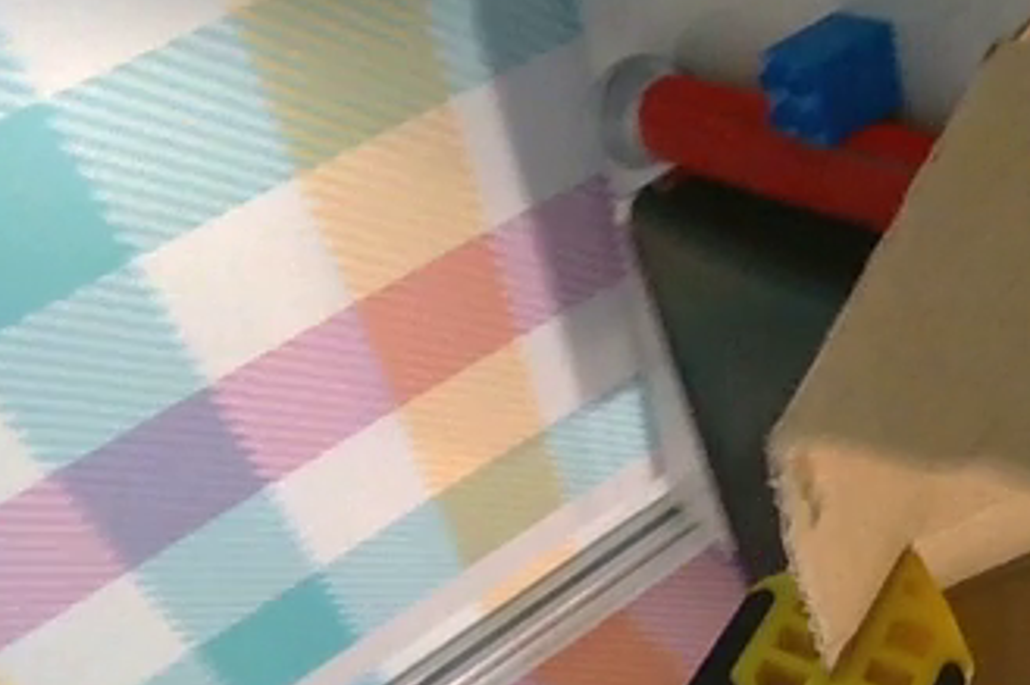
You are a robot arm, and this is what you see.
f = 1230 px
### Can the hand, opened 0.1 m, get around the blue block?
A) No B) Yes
B)

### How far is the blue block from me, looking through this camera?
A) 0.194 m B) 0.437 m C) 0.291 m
B)

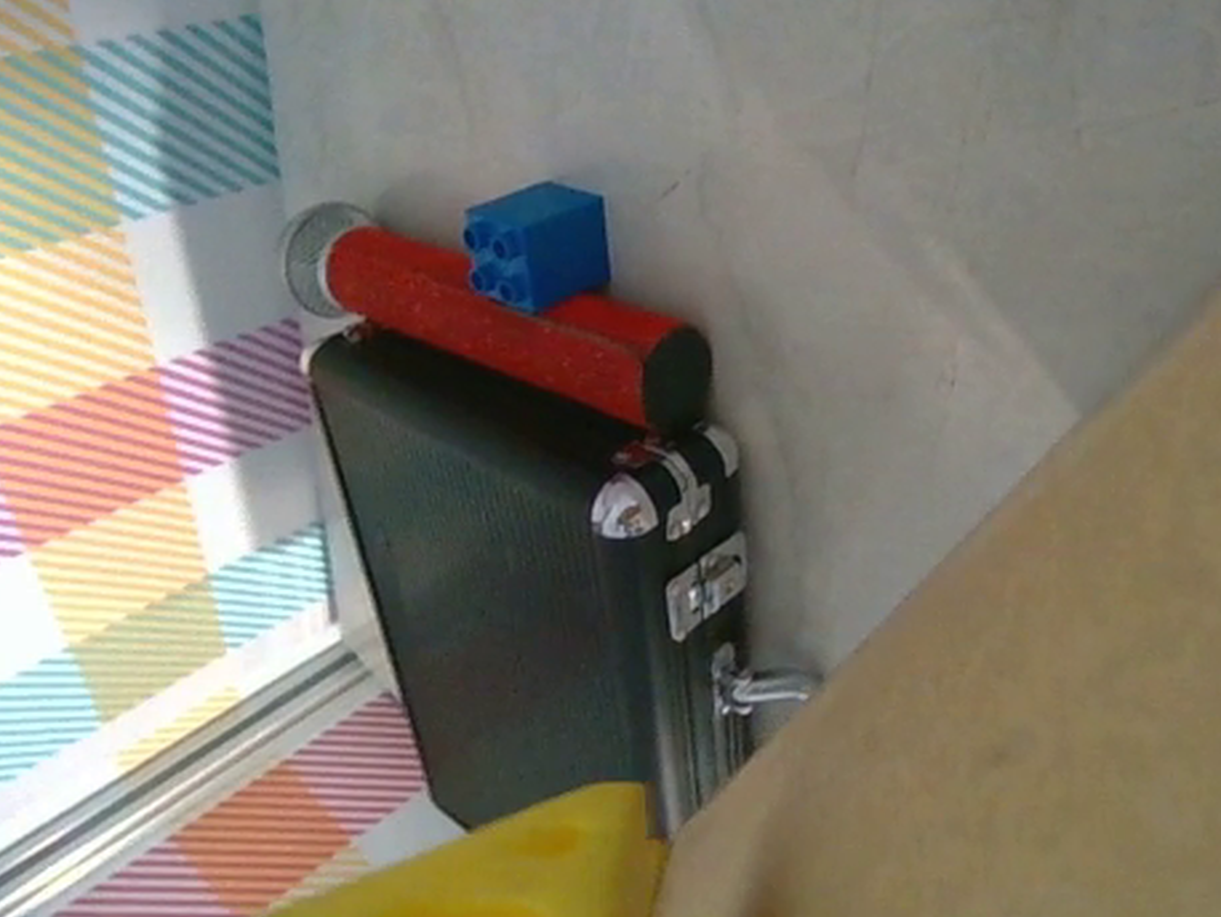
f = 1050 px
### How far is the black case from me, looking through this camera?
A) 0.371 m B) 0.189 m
A)

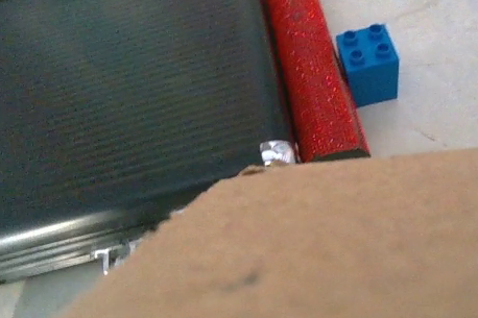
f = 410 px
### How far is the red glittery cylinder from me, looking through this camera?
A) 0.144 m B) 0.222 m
B)

